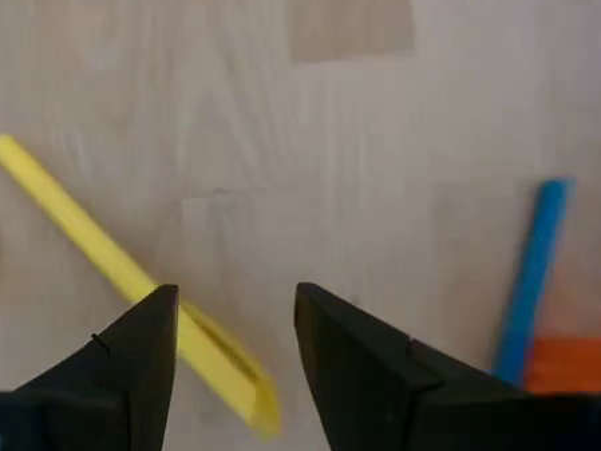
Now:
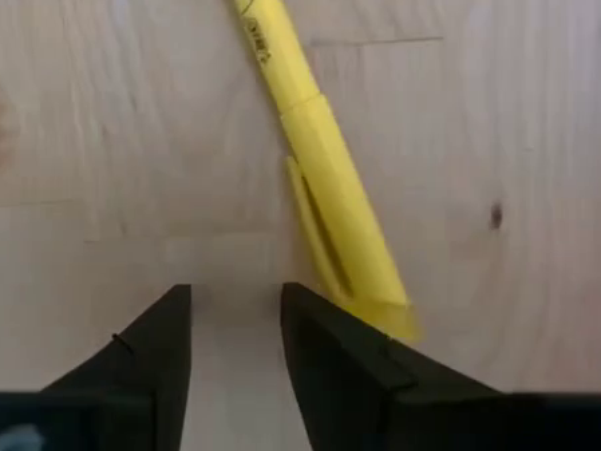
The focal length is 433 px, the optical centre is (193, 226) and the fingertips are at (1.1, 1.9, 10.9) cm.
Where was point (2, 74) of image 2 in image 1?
[2, 213]
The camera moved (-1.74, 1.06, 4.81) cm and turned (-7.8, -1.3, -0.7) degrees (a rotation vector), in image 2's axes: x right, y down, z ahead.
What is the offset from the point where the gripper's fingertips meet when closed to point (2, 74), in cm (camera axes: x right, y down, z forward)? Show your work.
Match in image 1: (2, 213)
Lens distortion: small
Without the rotation = (2, 213) rotated by (7.8, 1.3, 0.7) degrees = (12, 152)
Shift in y = 152 − 74 = 78 px
Pixels from centre = 152 − 226 = -74 px
Depth = (focal length × move down − pixels from centre × move ahead) ÷ shift = (433 × 1.06 − (-74) × 4.81) ÷ 78 = (458.98 − (-355.94)) ÷ 78 = 814.92 ÷ 78 = 10.4 cm
Right of the camera = (x − centre x) × depth ÷ focal length = (2 − 193) × 10.4 ÷ 433 = -4.6 cm
Down from the camera = (y − centre y) × depth ÷ focal length = (74 − 226) × 10.4 ÷ 433 = -3.7 cm
Offset = (right, down, depth) − fingertips = (-4.6, -3.7, 10.4) − (1.1, 1.9, 10.9) = (-5.7, -5.6, -0.5) cm
Between the fingers? no
